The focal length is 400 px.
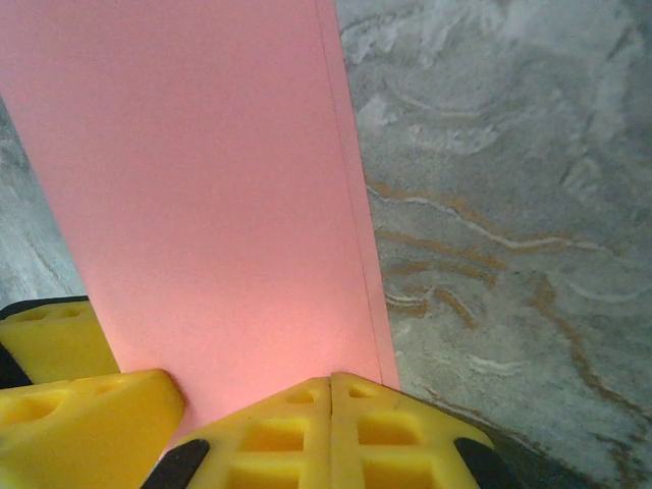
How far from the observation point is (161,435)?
102 millimetres

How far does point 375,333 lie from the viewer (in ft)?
0.261

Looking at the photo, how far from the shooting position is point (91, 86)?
91 millimetres

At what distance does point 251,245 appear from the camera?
0.087 metres

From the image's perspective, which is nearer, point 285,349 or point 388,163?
point 388,163

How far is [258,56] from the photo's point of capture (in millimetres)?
72

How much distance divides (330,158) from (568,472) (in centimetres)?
6.4

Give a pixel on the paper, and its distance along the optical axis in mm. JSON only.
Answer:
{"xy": [204, 184], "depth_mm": 87}

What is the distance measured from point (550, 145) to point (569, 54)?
0.033 feet

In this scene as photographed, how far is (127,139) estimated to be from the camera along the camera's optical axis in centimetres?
9.2

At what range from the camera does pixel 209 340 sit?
0.335ft

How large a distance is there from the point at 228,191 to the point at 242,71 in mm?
24

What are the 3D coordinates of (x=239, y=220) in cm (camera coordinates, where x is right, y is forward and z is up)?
(-1.9, 8.6, 0.5)

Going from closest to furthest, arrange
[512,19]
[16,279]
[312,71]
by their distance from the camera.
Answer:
[512,19] < [312,71] < [16,279]

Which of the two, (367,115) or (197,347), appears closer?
(367,115)

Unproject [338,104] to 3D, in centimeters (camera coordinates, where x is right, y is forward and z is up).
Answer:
(0.2, 6.8, 2.4)

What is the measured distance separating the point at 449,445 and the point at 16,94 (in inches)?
5.04

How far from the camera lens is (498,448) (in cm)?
6.8
